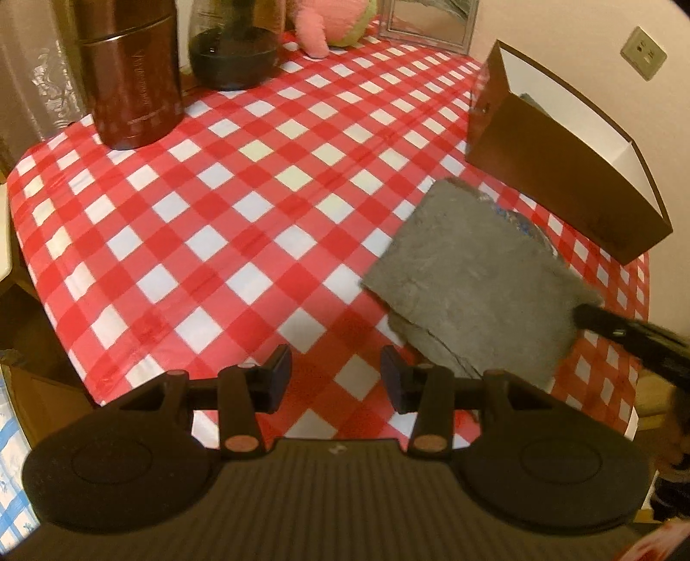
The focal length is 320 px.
What's the z-distance of pixel column 340, row 148 from the camera?
The distance between the lens and pixel column 340, row 148 is 0.34 metres.
In this picture, how far from the camera is pixel column 482, row 321?
Pixel column 482, row 321 is at a depth of 0.22 metres.
What's the distance between pixel column 268, row 246 and pixel column 494, row 18?
The 3D distance between pixel column 268, row 246 and pixel column 494, row 18 comes to 0.70 metres.
Which is closer: pixel column 438, row 166, pixel column 240, row 267?
Comparing pixel column 438, row 166 and pixel column 240, row 267, the smaller distance from the camera belongs to pixel column 240, row 267.
